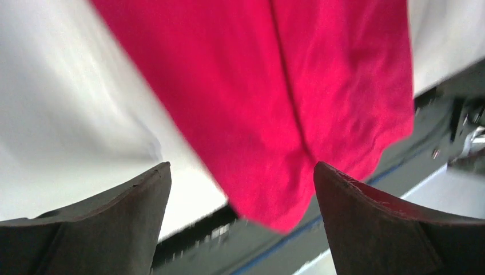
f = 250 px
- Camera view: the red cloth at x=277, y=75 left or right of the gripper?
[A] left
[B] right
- B
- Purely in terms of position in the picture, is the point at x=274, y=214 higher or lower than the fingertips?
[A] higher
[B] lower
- B
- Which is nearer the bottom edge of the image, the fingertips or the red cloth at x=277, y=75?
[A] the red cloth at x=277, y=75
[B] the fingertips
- B
